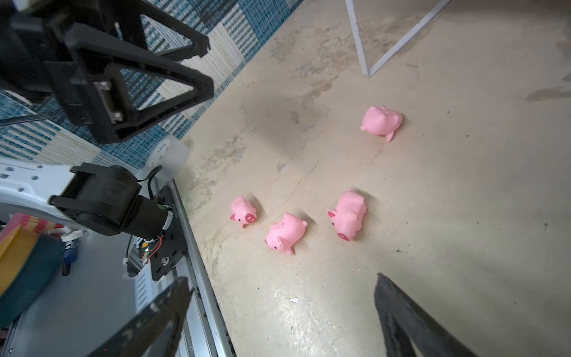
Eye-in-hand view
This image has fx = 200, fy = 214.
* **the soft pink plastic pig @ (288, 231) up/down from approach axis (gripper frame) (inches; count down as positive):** 2.4
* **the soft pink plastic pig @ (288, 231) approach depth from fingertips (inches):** 4.3
